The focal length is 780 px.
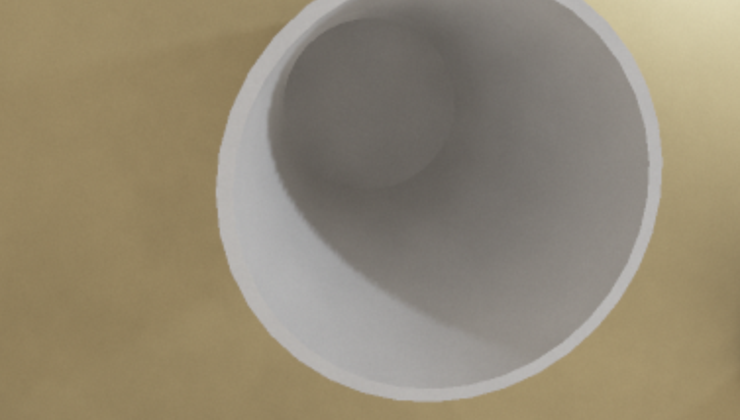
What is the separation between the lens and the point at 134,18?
23.1cm

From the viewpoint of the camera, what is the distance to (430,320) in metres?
0.179

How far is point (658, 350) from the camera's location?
0.964 ft

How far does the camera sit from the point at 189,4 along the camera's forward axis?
0.232 m

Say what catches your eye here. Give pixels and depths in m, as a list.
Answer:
- cup (438, 177): 0.243 m

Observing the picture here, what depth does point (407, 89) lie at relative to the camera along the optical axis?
9.69 inches

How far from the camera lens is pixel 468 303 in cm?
18.3

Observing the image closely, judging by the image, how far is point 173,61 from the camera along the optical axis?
0.777 feet
